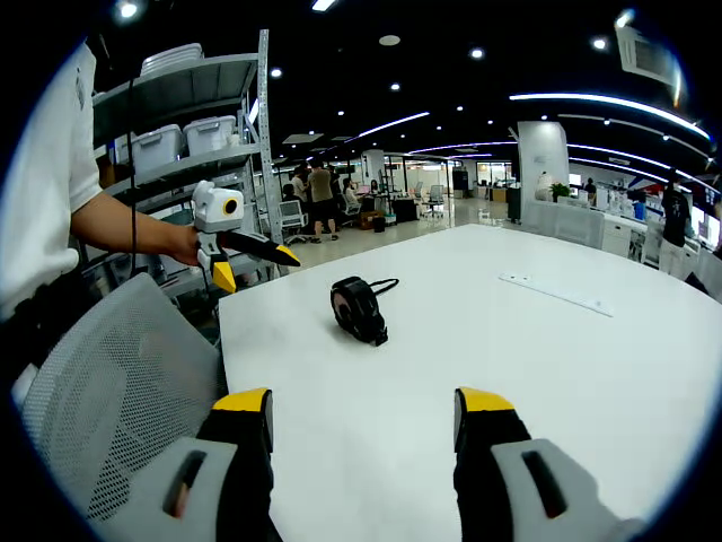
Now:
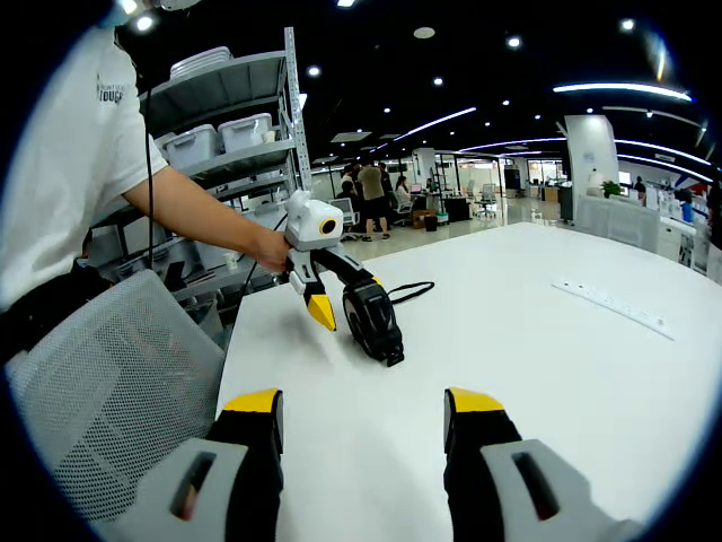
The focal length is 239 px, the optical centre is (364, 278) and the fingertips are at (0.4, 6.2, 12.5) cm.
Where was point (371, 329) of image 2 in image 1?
[361, 316]
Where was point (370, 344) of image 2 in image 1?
[360, 329]
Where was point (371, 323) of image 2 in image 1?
[361, 311]
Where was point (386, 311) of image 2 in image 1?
[372, 301]
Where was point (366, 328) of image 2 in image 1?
[355, 315]
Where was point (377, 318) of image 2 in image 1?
[366, 307]
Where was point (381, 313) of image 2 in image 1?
[369, 302]
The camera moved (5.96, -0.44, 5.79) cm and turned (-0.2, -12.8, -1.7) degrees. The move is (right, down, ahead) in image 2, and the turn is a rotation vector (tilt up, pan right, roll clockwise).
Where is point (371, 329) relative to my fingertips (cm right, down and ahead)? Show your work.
Same point in image 1: (361, 316)
Lens distortion: small
Without the rotation = (361, 316) rotated by (0.2, 12.8, 1.7) degrees = (414, 317)
Shift in x = 414 - 371 = 43 px
Pixels from centre = 414 - 364 = 50 px
Depth = (focal length * move right - pixels from centre * move ahead) / shift = (239 * 5.96 - 50 * 5.79) / 43 = (1424.44 - 289.5) / 43 = 1134.94 / 43 = 26.4 cm
Right of the camera = (x - centre x) * depth / focal length = (371 - 364) * 26.4 / 239 = 0.8 cm
Down from the camera = (y - centre y) * depth / focal length = (329 - 278) * 26.4 / 239 = 5.6 cm
From the fingertips = (right, down, depth) - fingertips = (0.8, 5.6, 26.4) - (0.4, 6.2, 12.5) = (0.4, -0.6, 13.9) cm
Between the fingers? no
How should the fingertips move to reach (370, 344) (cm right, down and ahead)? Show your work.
Same point in image 1: (360, 329)
Lens distortion: small
Without the rotation = (360, 329) rotated by (0.2, 12.8, 1.7) degrees = (413, 330)
Shift in x = 413 - 370 = 43 px
Pixels from centre = 413 - 364 = 49 px
Depth = (focal length * move right - pixels from centre * move ahead) / shift = (239 * 5.96 - 49 * 5.79) / 43 = (1424.44 - 283.71) / 43 = 1140.73 / 43 = 26.5 cm
Right of the camera ~ 0.6 cm
Down from the camera ~ 7.6 cm
From the fingertips = (right, down, depth) - fingertips = (0.6, 7.6, 26.5) - (0.4, 6.2, 12.5) = (0.2, 1.4, 14.0) cm
Between the fingers? no
